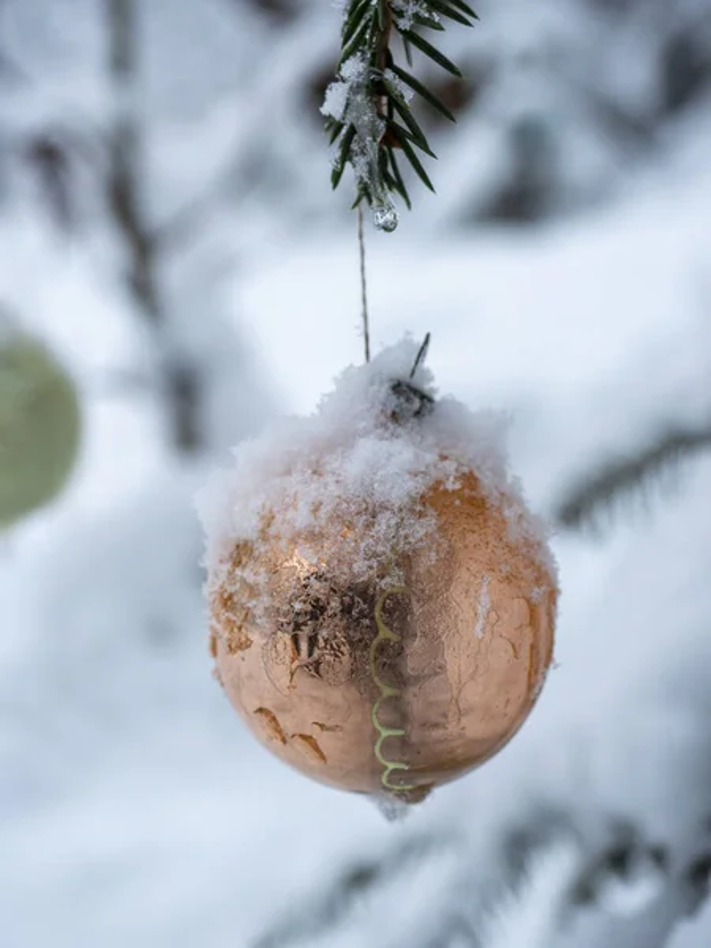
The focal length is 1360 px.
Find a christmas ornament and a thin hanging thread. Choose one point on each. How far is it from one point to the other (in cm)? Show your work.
Christmas ornament: pixel (379, 588), depth ≈ 23.0 cm
Thin hanging thread: pixel (364, 286), depth ≈ 22.6 cm
Gap across the image ≈ 5.0 cm
Depth gap = 23.0 - 22.6 = 0.4 cm
Straight-line distance = √(gap across the image² + depth gap²) = √(5.0² + 0.4²) = 5.0 cm
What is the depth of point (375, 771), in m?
0.24
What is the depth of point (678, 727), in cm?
29.3
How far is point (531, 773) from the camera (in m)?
0.31
